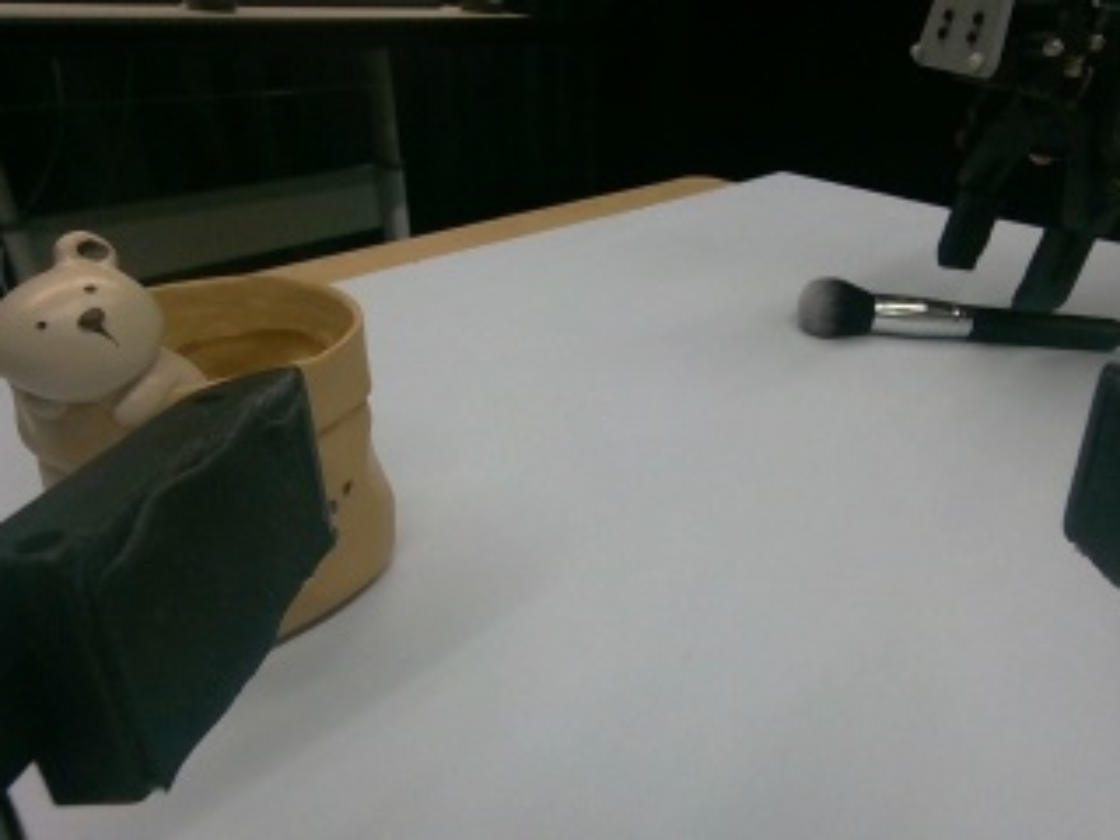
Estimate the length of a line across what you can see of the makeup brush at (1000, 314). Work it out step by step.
Actual size ≈ 16.4 cm
Endpoints: (799, 306), (1114, 320)
Size in pixels = sqrt((1114 - 799)^2 + (320 - 306)^2) = 315 px
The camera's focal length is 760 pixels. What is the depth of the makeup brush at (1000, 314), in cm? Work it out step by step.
Depth = focal length * actual size / size in pixels = 760 * 16.4 / 315 = 39.6 cm
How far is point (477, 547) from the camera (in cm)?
23.6
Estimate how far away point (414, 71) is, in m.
2.22
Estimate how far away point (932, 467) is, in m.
0.29
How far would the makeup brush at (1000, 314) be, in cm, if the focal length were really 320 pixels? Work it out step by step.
Depth = focal length * actual size / size in pixels = 320 * 16.4 / 315 = 16.7 cm
